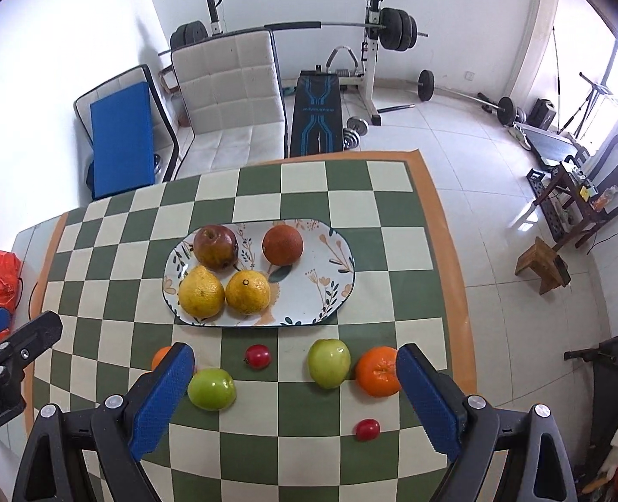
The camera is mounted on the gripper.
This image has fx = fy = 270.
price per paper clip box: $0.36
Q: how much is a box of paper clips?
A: a box of paper clips is $0.36.
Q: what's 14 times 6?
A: 84
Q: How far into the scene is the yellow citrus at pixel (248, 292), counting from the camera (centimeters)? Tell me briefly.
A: Its depth is about 30.7 cm.
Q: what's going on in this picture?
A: a gripper with blue pads is over a checkered table with fruit on it and around a patterned plate, with gym gear in the background.
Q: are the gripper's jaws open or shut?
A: open
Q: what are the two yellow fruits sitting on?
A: the patterned plate
